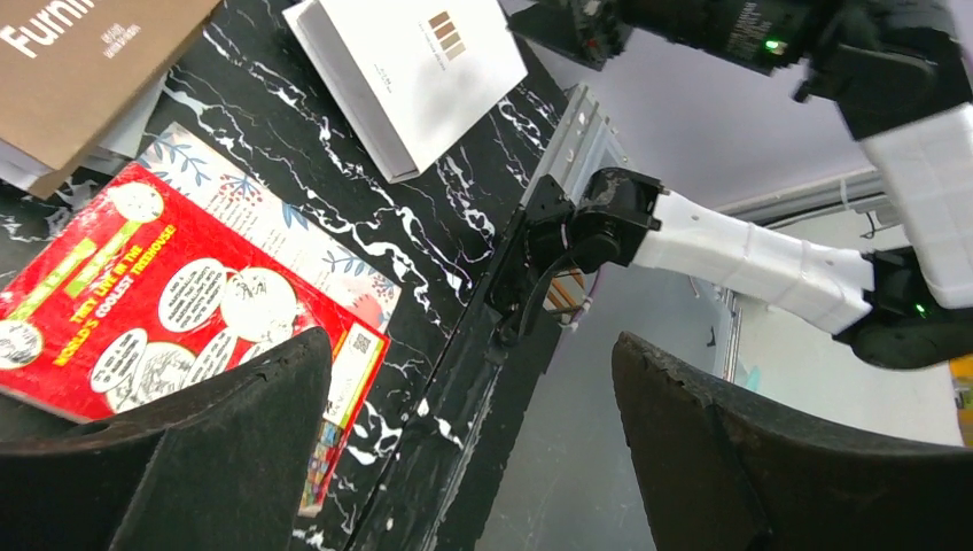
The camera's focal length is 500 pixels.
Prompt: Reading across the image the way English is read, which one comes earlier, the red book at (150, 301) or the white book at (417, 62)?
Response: the red book

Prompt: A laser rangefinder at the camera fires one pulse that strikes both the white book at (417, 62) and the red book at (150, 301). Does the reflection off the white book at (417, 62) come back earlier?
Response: no

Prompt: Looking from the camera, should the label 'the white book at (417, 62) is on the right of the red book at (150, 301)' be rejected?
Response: no

